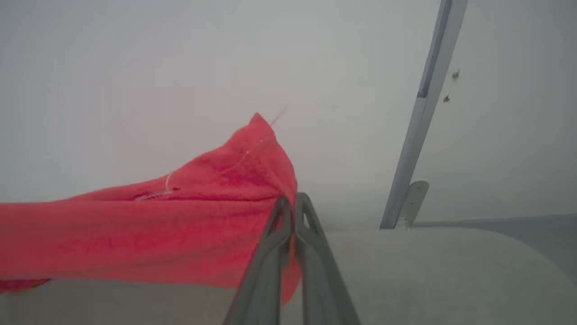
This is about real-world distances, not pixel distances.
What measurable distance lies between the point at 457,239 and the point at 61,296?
510 millimetres

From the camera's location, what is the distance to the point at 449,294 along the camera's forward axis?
222 mm

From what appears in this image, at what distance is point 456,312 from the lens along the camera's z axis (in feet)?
0.686

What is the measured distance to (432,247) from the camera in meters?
0.267

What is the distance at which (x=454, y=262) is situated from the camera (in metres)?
0.249

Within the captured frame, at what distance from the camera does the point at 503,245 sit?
0.855 ft

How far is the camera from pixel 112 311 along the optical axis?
0.794 feet

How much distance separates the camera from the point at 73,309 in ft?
0.809

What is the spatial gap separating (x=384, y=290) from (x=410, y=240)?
7.8 centimetres

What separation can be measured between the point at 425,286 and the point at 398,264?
0.108ft

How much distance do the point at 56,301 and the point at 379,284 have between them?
0.394m

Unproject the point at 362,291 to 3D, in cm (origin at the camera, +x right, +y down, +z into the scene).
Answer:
(8.0, 14.0, 23.5)

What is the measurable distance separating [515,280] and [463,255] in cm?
5.2

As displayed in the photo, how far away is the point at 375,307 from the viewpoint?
8.70 inches

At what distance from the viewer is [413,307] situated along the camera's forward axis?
0.713 feet

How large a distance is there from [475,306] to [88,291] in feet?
1.455

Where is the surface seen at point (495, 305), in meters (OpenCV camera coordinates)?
(0.208, 0.145, 0.208)

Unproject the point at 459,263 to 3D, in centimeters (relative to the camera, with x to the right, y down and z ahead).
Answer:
(19.8, 11.8, 24.7)
